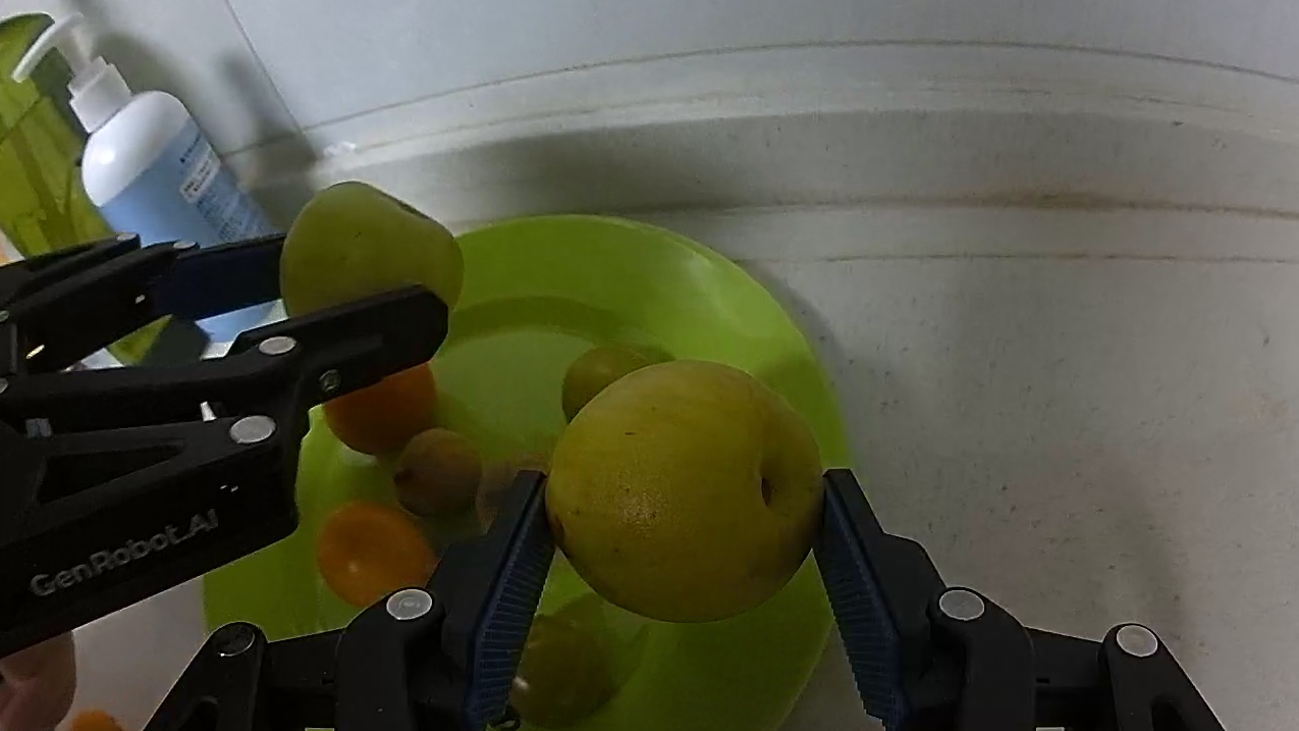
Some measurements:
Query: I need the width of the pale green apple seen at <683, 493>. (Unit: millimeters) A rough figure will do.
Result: About 46 mm across.
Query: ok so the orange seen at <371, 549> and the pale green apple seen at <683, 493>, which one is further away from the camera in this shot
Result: The orange is the farther one.
